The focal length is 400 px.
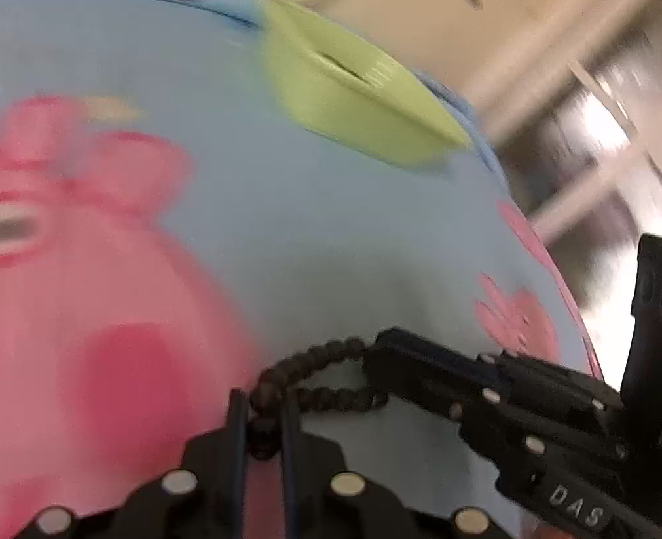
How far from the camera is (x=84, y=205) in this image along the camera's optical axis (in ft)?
0.435

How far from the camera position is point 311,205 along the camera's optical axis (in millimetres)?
220

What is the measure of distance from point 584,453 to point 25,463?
0.168m

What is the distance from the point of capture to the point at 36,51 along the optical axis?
165 millimetres

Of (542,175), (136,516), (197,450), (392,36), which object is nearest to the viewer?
(136,516)

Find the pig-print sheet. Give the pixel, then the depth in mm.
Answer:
(351, 238), 224 mm

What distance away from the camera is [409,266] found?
24.6cm

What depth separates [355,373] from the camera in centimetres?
16.5

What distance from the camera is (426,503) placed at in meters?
0.149

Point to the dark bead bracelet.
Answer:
(318,374)

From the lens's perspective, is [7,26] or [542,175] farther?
[542,175]

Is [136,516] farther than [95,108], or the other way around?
[95,108]

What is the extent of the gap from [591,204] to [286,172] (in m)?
0.562

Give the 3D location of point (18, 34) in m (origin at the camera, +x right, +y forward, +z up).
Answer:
(-0.181, 0.165, 0.157)

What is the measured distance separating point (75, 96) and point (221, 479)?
19.3 cm

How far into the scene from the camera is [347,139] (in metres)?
0.280

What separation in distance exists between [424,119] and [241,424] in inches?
9.52

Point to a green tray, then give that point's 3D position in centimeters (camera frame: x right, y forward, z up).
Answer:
(357, 105), at (2.0, 24.9, 10.6)

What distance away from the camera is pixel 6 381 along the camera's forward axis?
0.084 meters

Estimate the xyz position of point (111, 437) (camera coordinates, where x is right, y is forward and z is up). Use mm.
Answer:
(-61, 96, -47)
